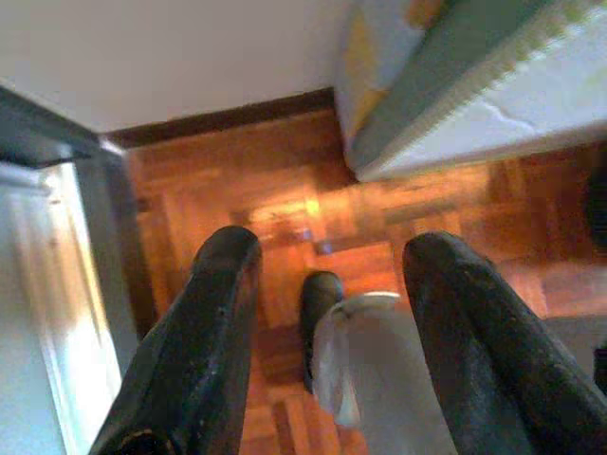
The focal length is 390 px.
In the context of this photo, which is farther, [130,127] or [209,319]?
[130,127]

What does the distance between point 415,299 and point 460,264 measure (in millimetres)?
21

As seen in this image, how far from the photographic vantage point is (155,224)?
0.644 metres

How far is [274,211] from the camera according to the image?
2.114ft

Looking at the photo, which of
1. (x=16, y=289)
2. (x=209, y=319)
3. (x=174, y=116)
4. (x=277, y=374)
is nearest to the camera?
(x=209, y=319)

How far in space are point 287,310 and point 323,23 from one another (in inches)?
17.35

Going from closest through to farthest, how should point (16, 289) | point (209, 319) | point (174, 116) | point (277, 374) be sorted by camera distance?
point (209, 319) → point (16, 289) → point (174, 116) → point (277, 374)

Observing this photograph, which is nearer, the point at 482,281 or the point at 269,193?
the point at 482,281

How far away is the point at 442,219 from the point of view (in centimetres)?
65.8

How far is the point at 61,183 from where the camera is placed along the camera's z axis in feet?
1.711

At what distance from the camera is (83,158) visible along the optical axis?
0.534 metres

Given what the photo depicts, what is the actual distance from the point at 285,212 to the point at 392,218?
17.9 centimetres

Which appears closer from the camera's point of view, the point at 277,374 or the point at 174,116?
the point at 174,116

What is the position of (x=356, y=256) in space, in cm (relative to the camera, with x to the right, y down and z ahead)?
(8.4, 5.0, 65.6)

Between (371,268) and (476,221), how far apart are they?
0.199 meters

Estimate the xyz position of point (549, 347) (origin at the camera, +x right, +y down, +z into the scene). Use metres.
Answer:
(0.038, 0.019, 0.060)

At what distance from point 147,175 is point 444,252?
0.633 metres

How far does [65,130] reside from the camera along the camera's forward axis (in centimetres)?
46.6

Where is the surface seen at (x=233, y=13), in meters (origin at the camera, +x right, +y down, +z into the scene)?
(-0.061, -0.178, 0.321)

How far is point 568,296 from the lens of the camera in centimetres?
67.5

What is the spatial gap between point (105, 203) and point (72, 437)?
30.8cm

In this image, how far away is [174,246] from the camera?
647mm

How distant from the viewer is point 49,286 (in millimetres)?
482
